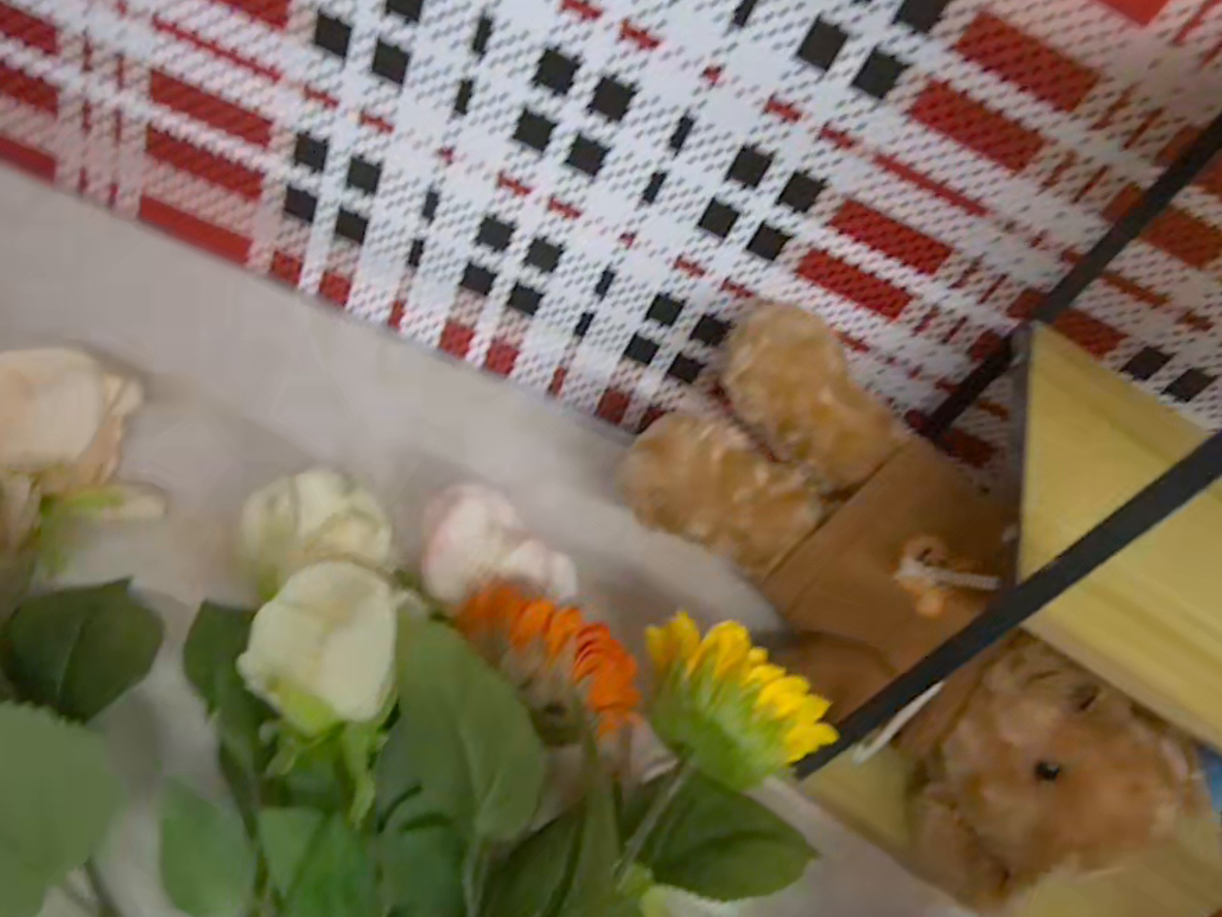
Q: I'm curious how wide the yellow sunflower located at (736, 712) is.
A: Around 5.5cm.
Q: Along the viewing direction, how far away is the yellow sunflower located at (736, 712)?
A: Around 38.7cm.
